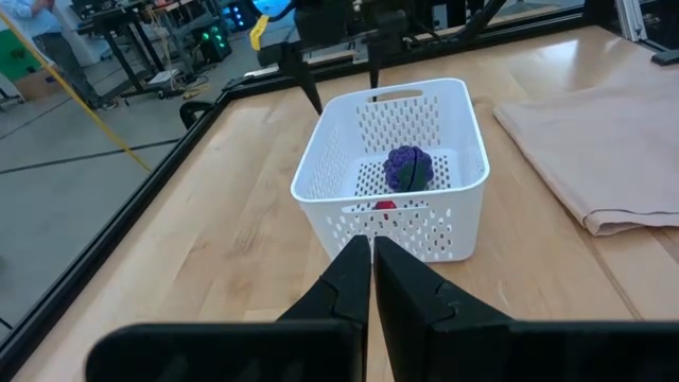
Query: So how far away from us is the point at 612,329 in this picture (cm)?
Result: 3.5 centimetres.
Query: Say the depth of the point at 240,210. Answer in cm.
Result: 40.6 centimetres.
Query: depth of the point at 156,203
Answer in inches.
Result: 18.4 inches.
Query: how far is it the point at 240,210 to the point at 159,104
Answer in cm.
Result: 370.4 centimetres.
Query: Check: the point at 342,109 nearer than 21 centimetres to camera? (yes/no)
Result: No.
